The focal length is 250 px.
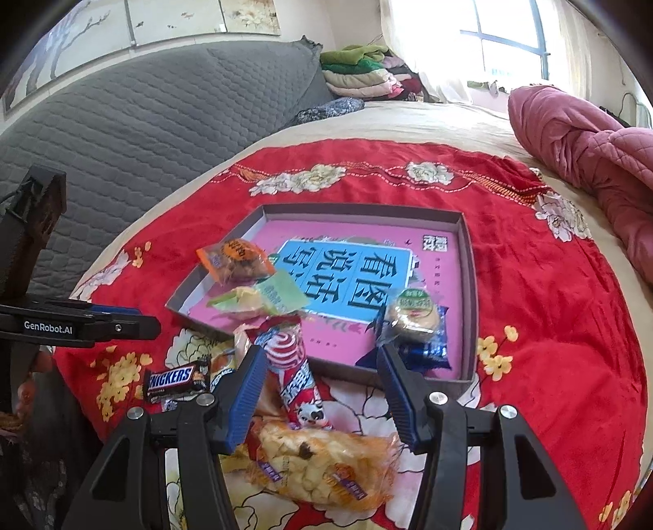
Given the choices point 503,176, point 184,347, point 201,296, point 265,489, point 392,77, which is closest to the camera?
point 265,489

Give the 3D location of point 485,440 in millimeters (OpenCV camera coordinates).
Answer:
(55, 53, 61)

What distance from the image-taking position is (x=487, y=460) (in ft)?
0.18

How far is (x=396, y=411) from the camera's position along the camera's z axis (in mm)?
84

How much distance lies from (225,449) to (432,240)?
0.30 meters

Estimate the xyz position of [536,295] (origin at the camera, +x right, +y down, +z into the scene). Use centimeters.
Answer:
(22.6, 1.1, 19.5)

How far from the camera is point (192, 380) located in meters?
0.19

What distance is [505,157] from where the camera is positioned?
1.167ft

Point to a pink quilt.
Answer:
(592, 143)

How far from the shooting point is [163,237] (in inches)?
15.55

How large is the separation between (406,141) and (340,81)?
4.359 feet

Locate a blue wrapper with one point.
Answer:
(428, 354)

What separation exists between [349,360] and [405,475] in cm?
10.4

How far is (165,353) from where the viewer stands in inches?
8.99

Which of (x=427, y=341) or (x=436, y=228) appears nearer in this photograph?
(x=427, y=341)

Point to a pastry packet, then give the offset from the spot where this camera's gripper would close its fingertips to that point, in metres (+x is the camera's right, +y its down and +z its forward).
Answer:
[323, 465], offset (-0.002, 0.065, -0.015)

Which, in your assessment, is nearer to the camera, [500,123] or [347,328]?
[347,328]

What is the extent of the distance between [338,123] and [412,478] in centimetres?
112.3

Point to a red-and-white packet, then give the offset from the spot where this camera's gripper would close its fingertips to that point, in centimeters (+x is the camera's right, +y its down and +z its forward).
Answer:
(296, 367), offset (-1.9, 1.6, 2.6)

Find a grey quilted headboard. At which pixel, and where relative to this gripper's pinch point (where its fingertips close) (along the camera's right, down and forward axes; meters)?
(143,122), offset (-0.574, -0.553, 0.382)

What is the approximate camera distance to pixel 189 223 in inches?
17.33

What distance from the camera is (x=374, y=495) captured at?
10.6 cm
